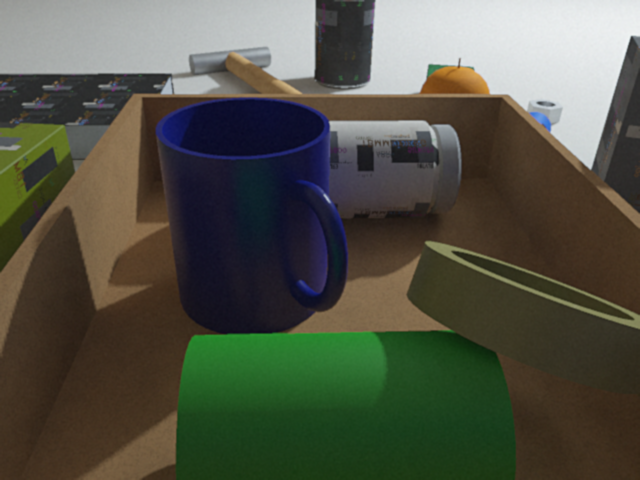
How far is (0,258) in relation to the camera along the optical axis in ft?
1.096

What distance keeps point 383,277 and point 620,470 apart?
0.166 m

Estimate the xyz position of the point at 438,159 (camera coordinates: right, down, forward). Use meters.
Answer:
(0.082, -0.055, 0.388)

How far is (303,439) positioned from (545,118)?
461 mm

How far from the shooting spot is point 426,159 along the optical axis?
38.3 cm

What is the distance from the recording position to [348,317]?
327 millimetres

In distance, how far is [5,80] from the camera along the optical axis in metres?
0.608

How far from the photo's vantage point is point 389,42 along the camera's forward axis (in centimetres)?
93.9

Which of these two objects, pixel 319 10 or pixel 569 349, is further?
pixel 319 10

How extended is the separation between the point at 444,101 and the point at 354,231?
135 mm

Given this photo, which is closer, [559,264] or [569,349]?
[569,349]

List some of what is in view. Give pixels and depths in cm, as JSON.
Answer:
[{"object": "mug", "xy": [252, 213], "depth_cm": 27.1}]

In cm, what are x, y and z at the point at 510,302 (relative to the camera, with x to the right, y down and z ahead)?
(6.6, 2.2, 19.5)

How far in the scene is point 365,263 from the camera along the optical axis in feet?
1.229

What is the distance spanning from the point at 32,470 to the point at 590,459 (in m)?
0.240

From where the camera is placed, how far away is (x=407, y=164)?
0.382 meters

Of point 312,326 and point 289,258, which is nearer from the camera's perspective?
point 289,258

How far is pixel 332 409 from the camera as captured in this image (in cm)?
18.6
